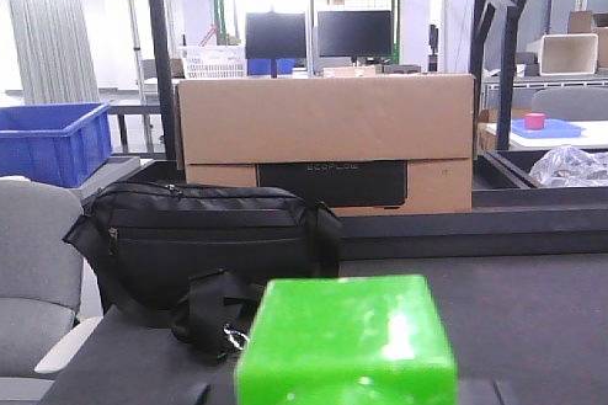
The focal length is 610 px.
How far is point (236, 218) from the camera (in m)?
0.803
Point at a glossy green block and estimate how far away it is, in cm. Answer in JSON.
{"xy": [347, 367], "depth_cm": 8.4}
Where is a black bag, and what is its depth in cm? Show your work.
Position in the image: (184, 256)
Endpoints: (90, 264), (336, 275)
Span in the image = √((336 − 90)² + (275 − 264)²) = 246 px
Actual span ≈ 31.6 cm
Distance = focal length × actual span / span in the image = 610 × 31.6 / 246 = 78.4 cm
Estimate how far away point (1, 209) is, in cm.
116.2
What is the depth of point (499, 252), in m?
0.972
